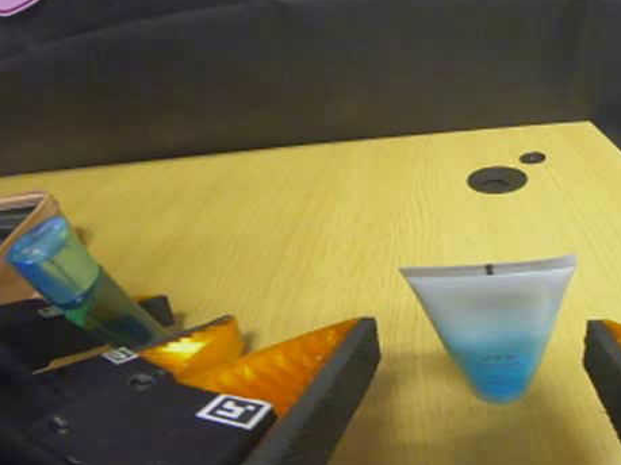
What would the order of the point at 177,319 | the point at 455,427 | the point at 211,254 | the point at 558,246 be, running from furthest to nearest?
the point at 211,254 → the point at 177,319 → the point at 558,246 → the point at 455,427

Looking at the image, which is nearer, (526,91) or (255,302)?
(255,302)

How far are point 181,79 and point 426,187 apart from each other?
0.30 meters

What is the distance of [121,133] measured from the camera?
517mm

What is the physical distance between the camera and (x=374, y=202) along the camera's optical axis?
36.9 centimetres

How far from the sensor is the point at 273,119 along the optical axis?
0.48m

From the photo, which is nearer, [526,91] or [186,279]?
[186,279]

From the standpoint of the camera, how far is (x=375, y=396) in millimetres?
210

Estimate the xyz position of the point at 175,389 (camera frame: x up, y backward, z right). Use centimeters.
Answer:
(-4.4, -9.7, -3.7)

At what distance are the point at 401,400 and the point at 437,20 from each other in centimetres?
37.8

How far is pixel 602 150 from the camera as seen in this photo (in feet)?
1.15

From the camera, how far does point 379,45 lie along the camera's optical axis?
39.0 cm

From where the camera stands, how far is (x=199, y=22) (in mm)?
389

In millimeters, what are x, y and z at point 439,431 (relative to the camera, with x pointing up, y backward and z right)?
(-111, -181, 51)

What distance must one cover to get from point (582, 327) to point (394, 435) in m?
0.13

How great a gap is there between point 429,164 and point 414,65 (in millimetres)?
121

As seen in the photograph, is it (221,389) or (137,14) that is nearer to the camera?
(221,389)

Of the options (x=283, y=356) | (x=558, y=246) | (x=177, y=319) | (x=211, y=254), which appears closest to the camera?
(x=283, y=356)

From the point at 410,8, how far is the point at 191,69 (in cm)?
24.8

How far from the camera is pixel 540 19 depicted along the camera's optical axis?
33.7 centimetres

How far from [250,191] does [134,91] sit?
0.684 feet

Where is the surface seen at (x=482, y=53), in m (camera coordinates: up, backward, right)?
(0.211, -0.379, 0.168)

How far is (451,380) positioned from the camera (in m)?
0.20
